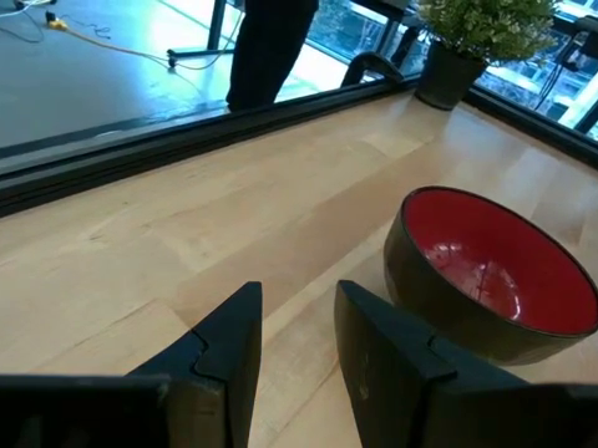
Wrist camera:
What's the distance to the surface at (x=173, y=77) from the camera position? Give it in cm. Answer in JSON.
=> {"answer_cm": 232.6}
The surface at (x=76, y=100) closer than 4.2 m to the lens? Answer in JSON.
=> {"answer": true}
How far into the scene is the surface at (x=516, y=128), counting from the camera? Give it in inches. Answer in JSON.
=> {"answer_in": 27.3}
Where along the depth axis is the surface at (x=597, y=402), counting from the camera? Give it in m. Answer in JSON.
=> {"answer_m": 0.037}
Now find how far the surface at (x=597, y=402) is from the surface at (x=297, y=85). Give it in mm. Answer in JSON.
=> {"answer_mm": 2929}
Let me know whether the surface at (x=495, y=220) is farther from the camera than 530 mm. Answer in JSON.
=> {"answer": false}
